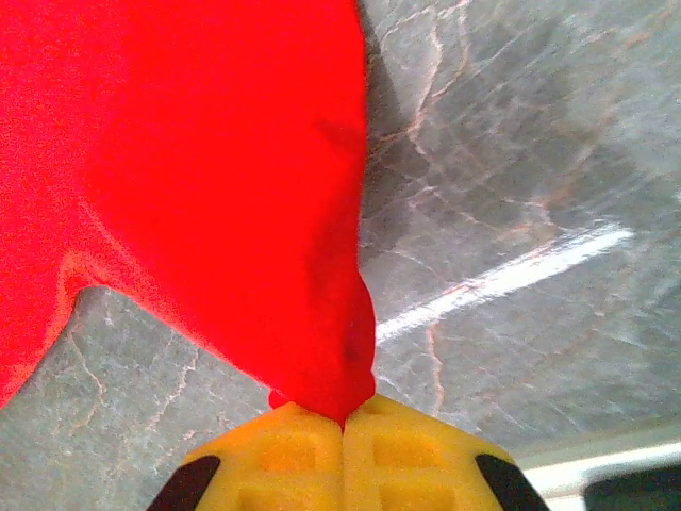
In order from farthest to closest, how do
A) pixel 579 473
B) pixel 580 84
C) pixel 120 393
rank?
pixel 120 393, pixel 579 473, pixel 580 84

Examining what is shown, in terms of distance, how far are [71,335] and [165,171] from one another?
0.155 m

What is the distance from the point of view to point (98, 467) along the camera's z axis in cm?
33.7

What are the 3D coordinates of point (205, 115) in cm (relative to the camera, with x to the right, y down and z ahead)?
(-6.2, -6.0, 18.3)

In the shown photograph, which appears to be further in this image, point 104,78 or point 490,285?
point 104,78

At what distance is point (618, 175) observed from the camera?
13.0 centimetres

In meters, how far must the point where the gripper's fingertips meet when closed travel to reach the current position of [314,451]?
0.025

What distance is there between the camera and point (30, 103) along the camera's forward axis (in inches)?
8.07

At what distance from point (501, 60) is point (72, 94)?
0.637 ft

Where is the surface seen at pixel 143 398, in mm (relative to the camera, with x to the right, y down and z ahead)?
(-134, 97, 274)

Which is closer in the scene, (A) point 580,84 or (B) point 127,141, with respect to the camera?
(A) point 580,84

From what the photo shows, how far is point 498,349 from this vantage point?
0.169 meters

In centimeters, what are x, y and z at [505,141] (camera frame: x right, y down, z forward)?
(5.4, -3.7, 13.8)

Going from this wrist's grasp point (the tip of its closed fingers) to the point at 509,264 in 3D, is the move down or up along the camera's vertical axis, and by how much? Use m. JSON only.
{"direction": "up", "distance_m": 0.031}

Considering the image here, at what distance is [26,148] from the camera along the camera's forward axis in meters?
0.218

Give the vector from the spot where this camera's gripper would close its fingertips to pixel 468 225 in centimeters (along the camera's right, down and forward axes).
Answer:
(4.5, -4.5, 6.0)

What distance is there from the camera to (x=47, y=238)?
0.244 metres

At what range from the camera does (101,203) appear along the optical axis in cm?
21.0

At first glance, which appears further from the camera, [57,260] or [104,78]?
[57,260]

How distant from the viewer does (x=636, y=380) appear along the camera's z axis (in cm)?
15.4

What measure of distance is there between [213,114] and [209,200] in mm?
39

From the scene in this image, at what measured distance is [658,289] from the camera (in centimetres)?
13.9

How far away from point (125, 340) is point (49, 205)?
0.089 meters

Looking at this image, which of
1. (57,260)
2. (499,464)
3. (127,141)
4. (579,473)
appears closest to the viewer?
(499,464)

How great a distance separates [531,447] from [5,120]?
301 millimetres

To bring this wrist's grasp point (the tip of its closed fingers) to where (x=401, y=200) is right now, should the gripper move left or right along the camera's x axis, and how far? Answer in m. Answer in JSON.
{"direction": "right", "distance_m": 0.021}

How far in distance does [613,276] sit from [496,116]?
6.8 centimetres
